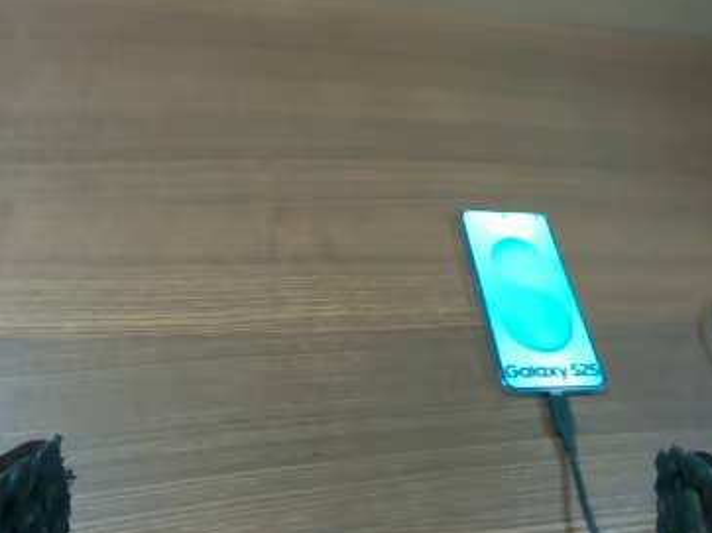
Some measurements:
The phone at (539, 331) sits 34 cm from the gripper's fingertips.
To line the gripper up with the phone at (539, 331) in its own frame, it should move 11 cm right and 16 cm down.
